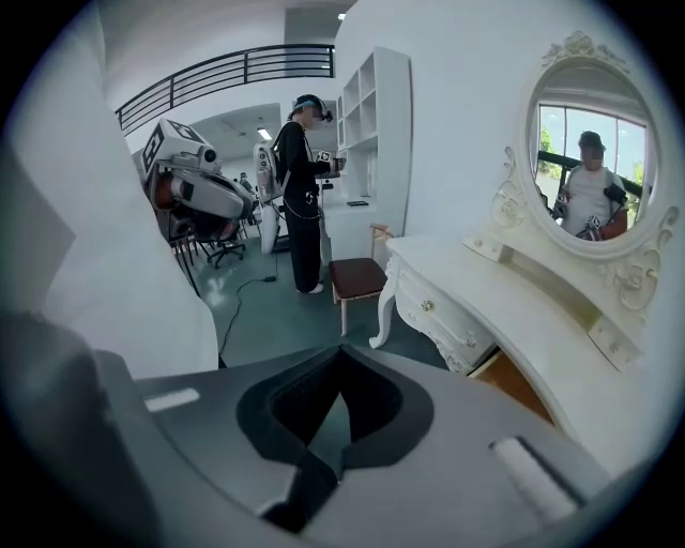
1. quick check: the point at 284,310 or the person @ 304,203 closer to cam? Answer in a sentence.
In the depth comparison of the point at 284,310 and the person @ 304,203, the closer one is the person @ 304,203.
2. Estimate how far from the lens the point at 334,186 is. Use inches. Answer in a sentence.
From where the picture was taken, the point at 334,186 is about 81.2 in away.
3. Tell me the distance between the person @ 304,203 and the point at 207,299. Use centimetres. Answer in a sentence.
From the person @ 304,203 to the point at 207,299 it is 141.2 cm.
